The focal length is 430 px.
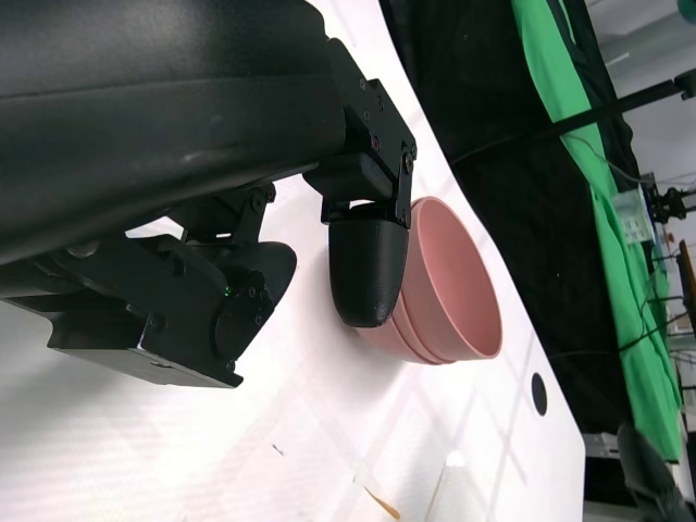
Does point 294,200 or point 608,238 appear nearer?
point 294,200

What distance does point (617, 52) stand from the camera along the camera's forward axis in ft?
7.17

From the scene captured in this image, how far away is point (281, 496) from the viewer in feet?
0.81

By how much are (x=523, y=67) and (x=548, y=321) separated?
52.3 centimetres

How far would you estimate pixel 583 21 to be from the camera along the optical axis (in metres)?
1.01

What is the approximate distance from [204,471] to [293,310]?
4.34 inches

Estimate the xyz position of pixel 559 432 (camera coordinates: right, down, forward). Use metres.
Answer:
(0.311, 0.259, 0.646)

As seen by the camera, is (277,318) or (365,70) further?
(365,70)

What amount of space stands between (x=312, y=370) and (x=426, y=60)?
2.570ft

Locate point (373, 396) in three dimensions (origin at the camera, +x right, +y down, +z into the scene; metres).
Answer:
(0.015, 0.105, 0.335)

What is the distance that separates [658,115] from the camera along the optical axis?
1.69 m

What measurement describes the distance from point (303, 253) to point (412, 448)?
0.615 ft

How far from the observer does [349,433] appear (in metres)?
0.30

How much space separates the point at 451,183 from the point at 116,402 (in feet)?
1.51

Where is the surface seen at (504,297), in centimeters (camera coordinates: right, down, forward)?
(21.0, 5.1, 60.2)

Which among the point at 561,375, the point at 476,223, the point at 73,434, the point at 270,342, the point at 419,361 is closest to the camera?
the point at 73,434

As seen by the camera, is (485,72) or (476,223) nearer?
(476,223)

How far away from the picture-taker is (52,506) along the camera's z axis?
0.17 meters

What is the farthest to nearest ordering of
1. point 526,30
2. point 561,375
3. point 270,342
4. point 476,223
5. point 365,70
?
point 561,375
point 526,30
point 476,223
point 365,70
point 270,342

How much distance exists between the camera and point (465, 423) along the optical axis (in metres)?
0.43

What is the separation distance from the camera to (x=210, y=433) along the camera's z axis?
0.736 feet

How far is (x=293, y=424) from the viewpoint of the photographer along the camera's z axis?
0.27 m

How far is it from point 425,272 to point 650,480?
0.20 metres
